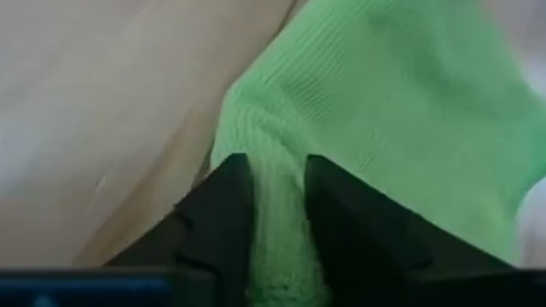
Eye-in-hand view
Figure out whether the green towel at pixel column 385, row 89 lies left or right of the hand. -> right
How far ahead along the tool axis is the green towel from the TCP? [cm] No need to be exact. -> 6cm
